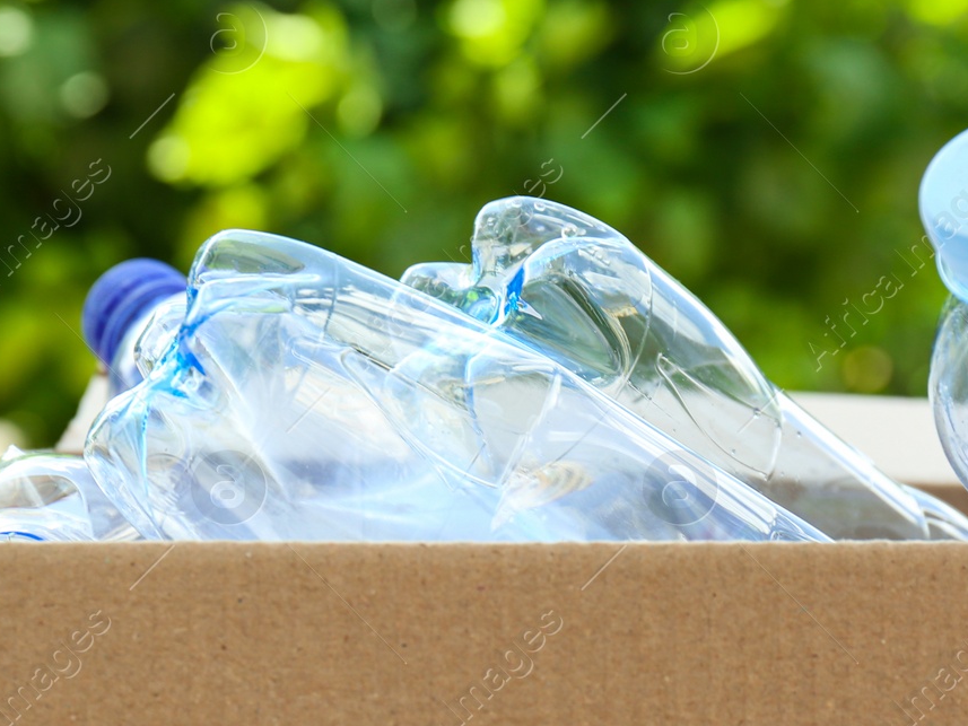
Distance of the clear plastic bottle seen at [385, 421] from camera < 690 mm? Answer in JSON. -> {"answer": true}
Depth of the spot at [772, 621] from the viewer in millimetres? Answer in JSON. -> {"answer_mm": 243}
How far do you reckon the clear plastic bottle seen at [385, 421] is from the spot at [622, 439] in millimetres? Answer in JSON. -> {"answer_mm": 39}
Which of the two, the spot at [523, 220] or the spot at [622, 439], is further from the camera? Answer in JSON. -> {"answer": "spot at [523, 220]"}
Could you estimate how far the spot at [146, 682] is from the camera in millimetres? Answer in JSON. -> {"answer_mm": 240}
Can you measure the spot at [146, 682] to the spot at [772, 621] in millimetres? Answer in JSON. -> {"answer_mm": 79}
